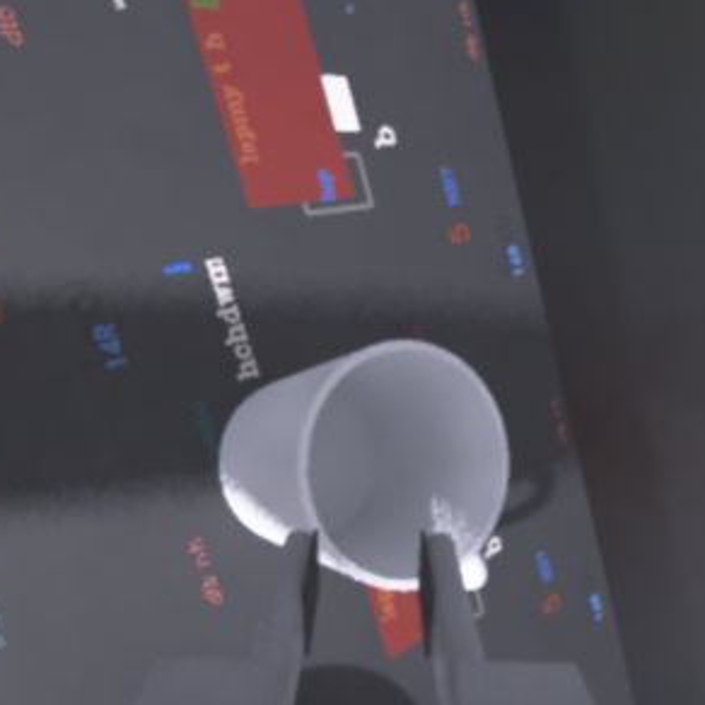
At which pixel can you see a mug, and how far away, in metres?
[373, 459], 0.285 metres

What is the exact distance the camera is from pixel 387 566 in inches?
7.60

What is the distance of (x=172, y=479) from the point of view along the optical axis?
0.24 metres

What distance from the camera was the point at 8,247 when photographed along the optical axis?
0.768 feet

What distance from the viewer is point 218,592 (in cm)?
23.9

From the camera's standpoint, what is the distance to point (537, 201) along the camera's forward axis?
1.29 m

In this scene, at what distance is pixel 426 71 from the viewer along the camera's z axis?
35.3cm

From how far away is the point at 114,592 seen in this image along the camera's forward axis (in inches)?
8.67
